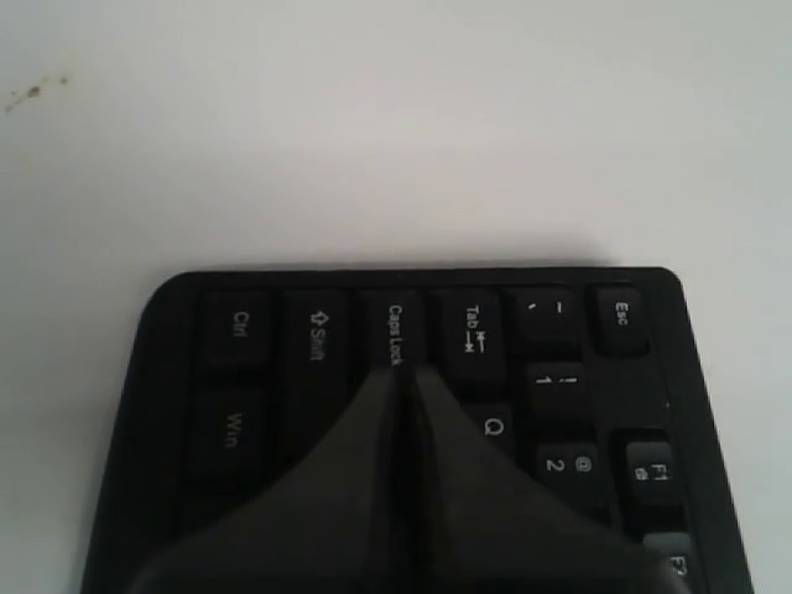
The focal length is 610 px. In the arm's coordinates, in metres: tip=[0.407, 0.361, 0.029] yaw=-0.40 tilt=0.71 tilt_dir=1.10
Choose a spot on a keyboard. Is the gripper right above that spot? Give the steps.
Keyboard: pixel (571, 364)
Going straight down, the gripper lands at: (387, 455)
Gap right in the picture ≈ 0.043 m
Gap up in the picture ≈ 0.020 m
Picture right, in the arm's axes = (cos(yaw), sin(yaw)) = (cos(-0.40), sin(-0.40)) = (0.921, -0.389)
Picture up, in the arm's axes = (-sin(yaw), cos(yaw)) = (0.389, 0.921)
Move = gap right × picture right + gap up × picture up = 0.043 × (0.921, -0.389) + 0.020 × (0.389, 0.921) = (0.047, 0.002) m
New position = tip + move = (0.407, 0.361) + (0.047, 0.002) = (0.454, 0.363) m
Length of the move = √(0.047² + 0.002²) = 0.047 m
Lined up (within 0.02 m)? 0.047 ≥ 0.02, so no
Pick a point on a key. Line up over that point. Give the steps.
Key: pixel (314, 365)
Going straight down, the gripper lands at: (387, 455)
Gap right in the picture ≈ -0.019 m
Gap up in the picture ≈ 0.019 m
Picture right, in the arm's axes = (cos(yaw), sin(yaw)) = (cos(-0.40), sin(-0.40)) = (0.921, -0.389)
Picture up, in the arm's axes = (-sin(yaw), cos(yaw)) = (0.389, 0.921)
Move = gap right × picture right + gap up × picture up = -0.019 × (0.921, -0.389) + 0.019 × (0.389, 0.921) = (-0.010, 0.025) m
New position = tip + move = (0.407, 0.361) + (-0.010, 0.025) = (0.397, 0.386) m
Length of the move = √((-0.010)² + 0.025²) = 0.027 m
Lined up before moving (within 0.02 m)? 0.027 ≥ 0.02, so no
